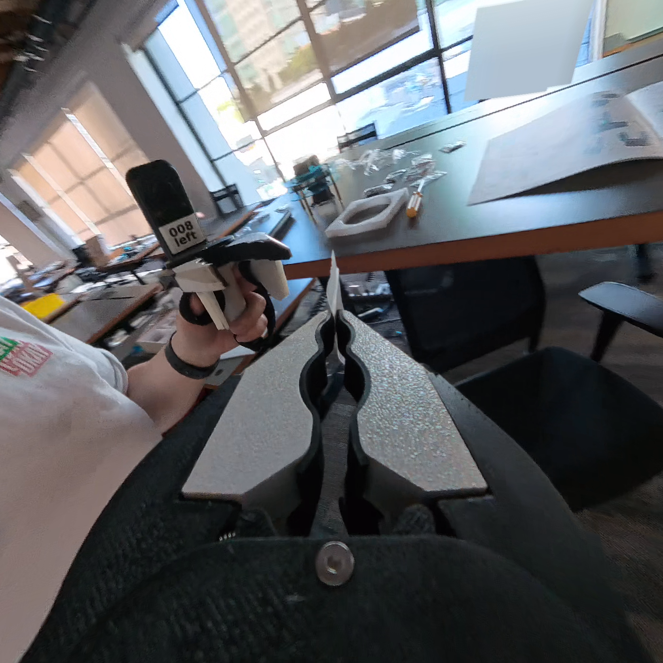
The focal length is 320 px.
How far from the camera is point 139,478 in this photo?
0.221 ft

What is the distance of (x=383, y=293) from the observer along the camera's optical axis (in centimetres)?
246.5

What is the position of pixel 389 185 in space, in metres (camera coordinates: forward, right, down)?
(0.644, 0.119, -0.291)

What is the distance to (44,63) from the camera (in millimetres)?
4572

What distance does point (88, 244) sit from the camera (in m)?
4.350

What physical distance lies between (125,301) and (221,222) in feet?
4.382

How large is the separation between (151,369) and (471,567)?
0.486m

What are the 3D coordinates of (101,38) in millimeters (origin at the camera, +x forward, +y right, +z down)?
(4209, -2874, -3658)

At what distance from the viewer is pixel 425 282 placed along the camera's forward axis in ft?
3.239

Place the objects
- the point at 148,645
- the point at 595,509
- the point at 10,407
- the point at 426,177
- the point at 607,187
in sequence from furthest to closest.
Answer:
the point at 595,509 → the point at 426,177 → the point at 607,187 → the point at 10,407 → the point at 148,645

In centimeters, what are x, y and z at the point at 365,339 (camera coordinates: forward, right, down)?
(11.1, 1.2, 0.3)

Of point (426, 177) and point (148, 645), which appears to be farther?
point (426, 177)

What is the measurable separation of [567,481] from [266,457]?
95.0 centimetres

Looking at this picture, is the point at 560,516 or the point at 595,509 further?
the point at 595,509

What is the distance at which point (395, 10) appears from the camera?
306.0 centimetres

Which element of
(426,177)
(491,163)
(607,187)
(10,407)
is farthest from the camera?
(426,177)

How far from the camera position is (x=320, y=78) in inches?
146.78

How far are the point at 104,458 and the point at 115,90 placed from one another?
619.4 centimetres

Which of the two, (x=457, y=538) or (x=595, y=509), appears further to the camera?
(x=595, y=509)

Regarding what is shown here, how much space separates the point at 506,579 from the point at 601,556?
135.9 centimetres

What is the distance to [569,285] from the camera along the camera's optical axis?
1806 millimetres

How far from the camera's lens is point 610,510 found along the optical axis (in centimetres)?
100.8

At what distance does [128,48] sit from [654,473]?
20.388 ft
